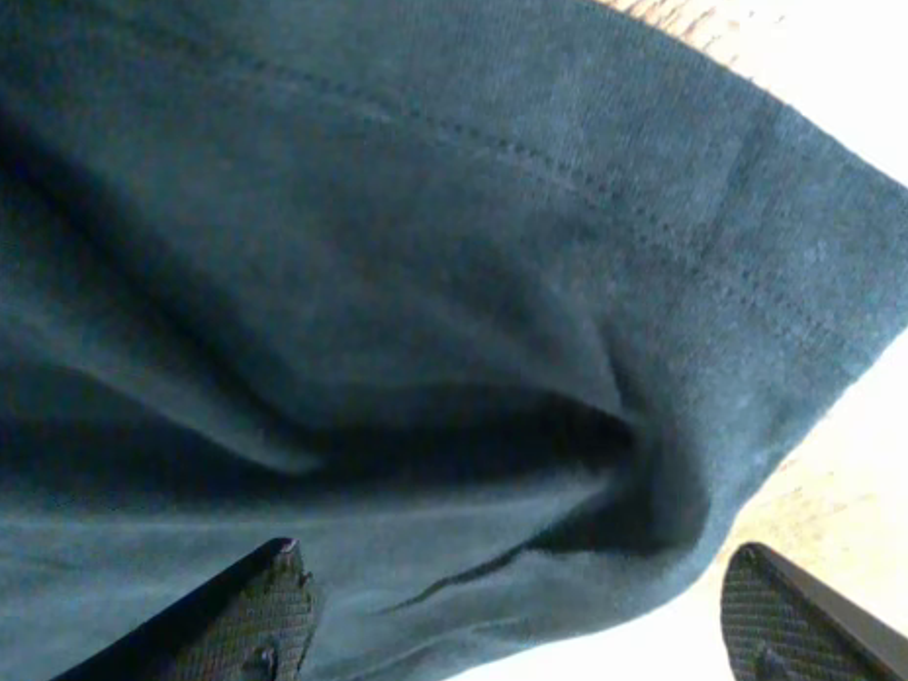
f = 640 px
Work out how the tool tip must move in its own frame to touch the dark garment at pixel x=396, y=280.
0.019 m to the left / 0.038 m up / 0.024 m forward
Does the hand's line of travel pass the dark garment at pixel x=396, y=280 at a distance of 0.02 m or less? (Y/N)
N
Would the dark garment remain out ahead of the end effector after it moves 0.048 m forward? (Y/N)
N
